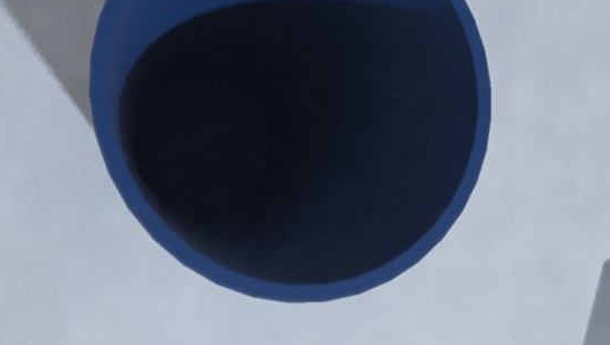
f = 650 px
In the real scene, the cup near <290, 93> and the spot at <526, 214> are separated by 12.0 cm, point to point.
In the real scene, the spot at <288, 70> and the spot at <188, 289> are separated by 8.2 cm, point to point.
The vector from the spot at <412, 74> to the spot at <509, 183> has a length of 13.4 cm.
